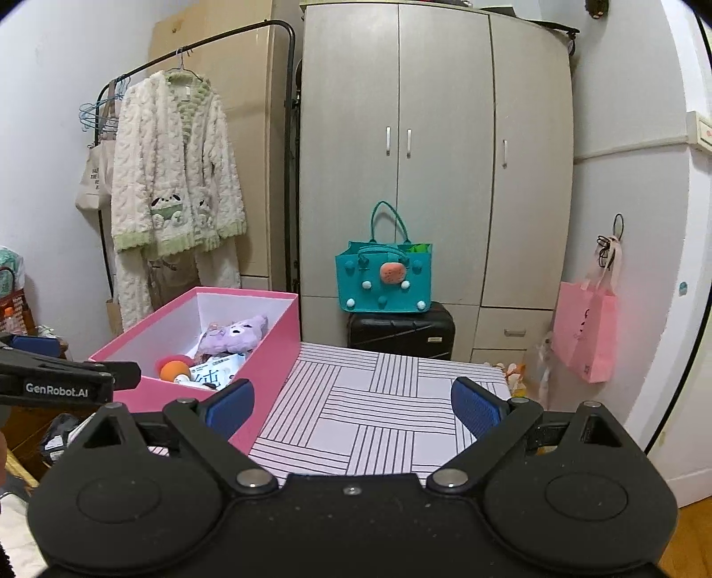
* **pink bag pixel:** (588, 329)
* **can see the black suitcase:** yes
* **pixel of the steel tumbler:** can't see any steel tumbler
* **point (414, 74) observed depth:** 95cm
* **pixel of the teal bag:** (383, 276)
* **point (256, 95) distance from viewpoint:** 112cm
